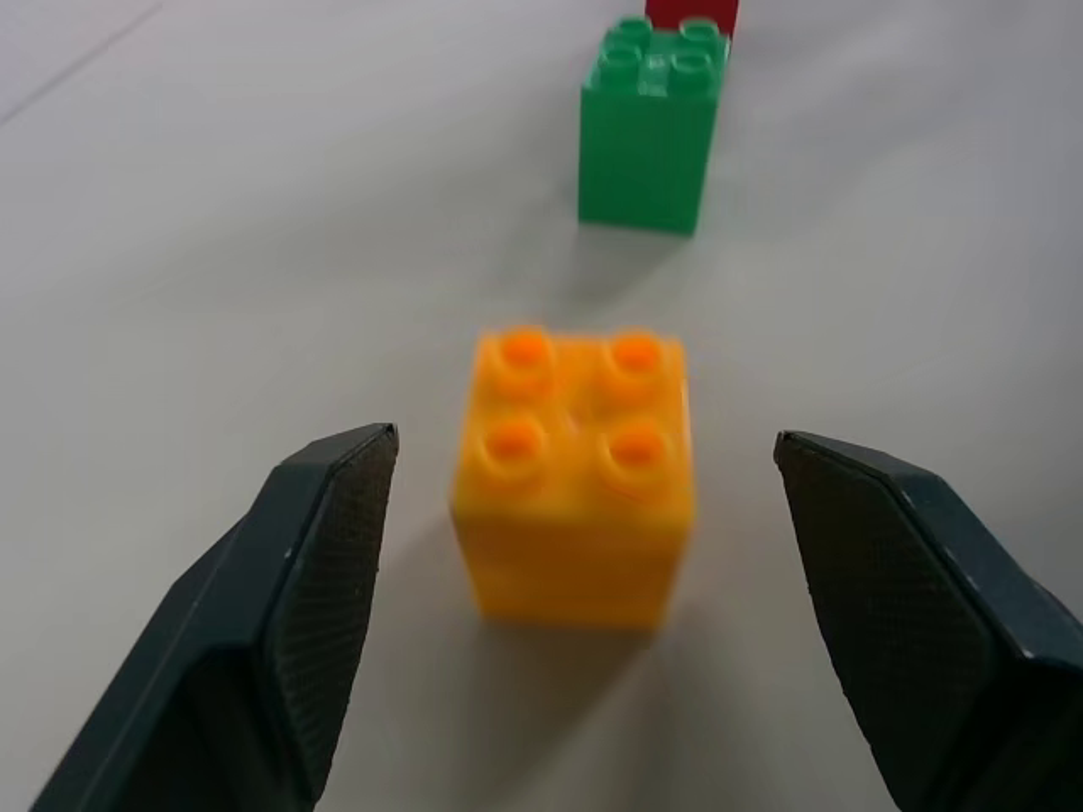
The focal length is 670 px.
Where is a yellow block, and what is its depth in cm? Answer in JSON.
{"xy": [574, 477], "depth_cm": 8.5}
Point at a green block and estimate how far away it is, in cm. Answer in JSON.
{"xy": [650, 122], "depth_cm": 14.8}
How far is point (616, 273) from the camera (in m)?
0.16
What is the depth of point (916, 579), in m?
0.07
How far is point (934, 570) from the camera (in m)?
0.06
